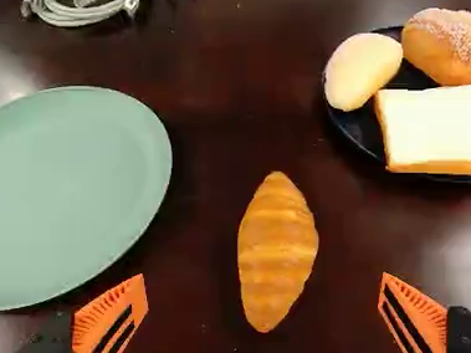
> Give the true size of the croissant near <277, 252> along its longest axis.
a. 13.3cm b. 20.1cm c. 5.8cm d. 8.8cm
a
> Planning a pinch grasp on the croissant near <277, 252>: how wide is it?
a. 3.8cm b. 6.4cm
b
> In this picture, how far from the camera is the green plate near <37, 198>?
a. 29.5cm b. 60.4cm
a
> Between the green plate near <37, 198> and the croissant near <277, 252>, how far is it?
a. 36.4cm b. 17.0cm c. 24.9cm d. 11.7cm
c
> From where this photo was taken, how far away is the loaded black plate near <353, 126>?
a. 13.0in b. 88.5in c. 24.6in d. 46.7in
a
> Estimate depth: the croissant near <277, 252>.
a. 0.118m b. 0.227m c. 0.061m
b
